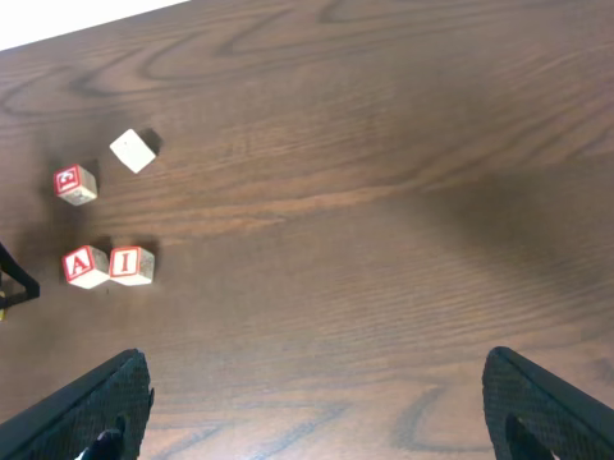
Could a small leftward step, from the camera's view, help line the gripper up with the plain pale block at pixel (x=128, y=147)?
yes
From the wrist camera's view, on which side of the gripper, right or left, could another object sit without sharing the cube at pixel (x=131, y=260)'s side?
right
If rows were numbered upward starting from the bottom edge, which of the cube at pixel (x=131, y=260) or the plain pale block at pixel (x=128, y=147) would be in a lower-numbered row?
the cube
